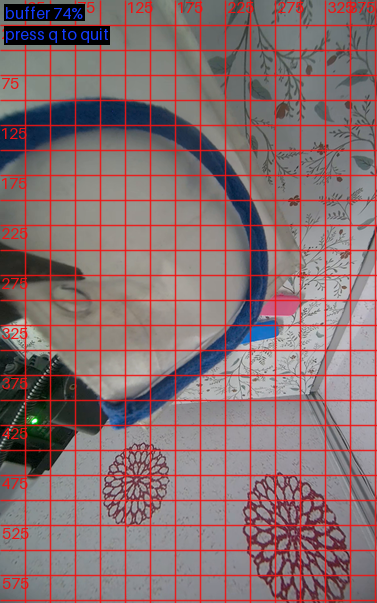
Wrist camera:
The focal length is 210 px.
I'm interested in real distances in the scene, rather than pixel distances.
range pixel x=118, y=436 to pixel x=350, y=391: 646 millimeters
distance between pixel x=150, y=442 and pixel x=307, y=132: 821 millimeters
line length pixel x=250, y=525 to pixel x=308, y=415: 324 millimeters
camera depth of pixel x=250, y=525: 493 millimeters
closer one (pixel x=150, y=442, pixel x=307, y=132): pixel x=307, y=132
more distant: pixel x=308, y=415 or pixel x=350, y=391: pixel x=308, y=415
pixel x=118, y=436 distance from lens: 670 millimeters
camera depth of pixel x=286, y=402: 673 millimeters
